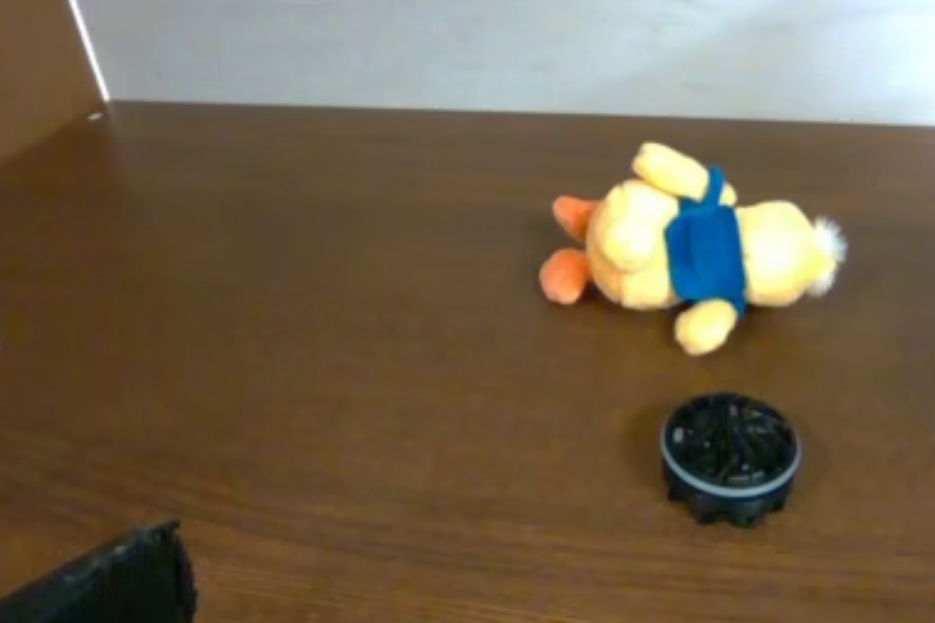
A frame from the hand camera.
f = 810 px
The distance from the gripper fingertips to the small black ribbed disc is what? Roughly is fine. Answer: 22 cm.
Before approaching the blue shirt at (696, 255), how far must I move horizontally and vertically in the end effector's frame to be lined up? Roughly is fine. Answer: Right 6 cm, down 8 cm.
